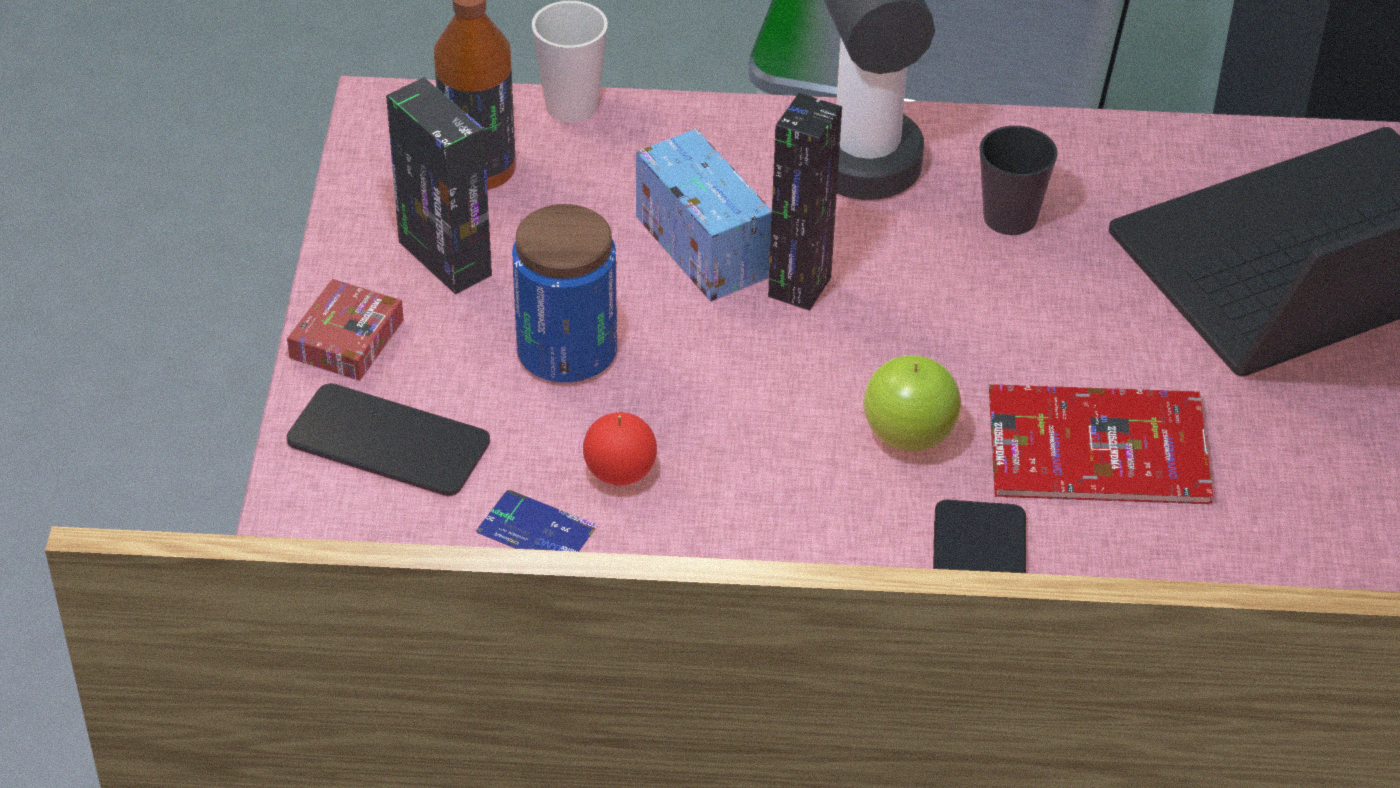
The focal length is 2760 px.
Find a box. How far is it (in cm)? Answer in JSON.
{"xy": [703, 214], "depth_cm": 243.0}
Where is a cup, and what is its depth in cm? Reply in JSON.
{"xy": [570, 58], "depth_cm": 257.3}
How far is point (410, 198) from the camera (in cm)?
245.2
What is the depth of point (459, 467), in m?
2.311
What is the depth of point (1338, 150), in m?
2.608
